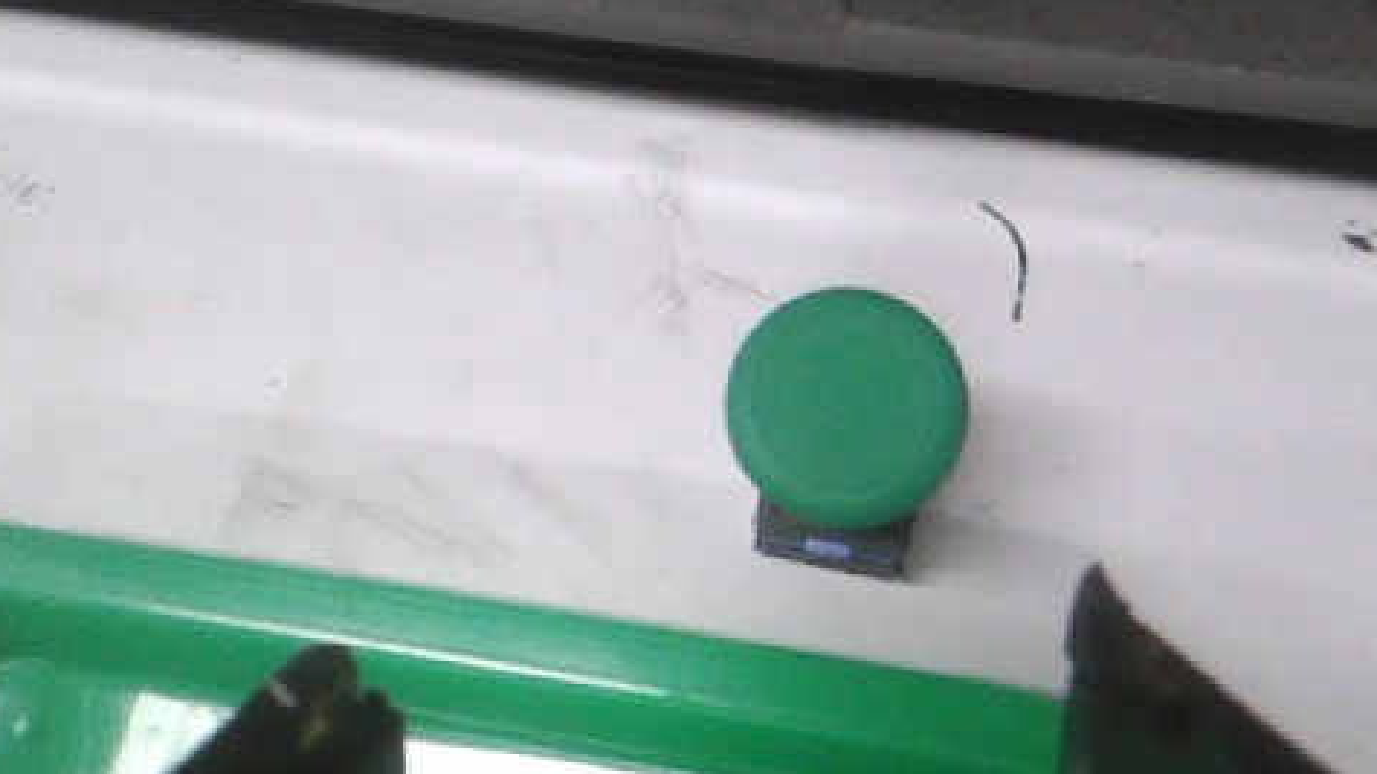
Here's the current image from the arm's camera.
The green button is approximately 1.4 inches in width.
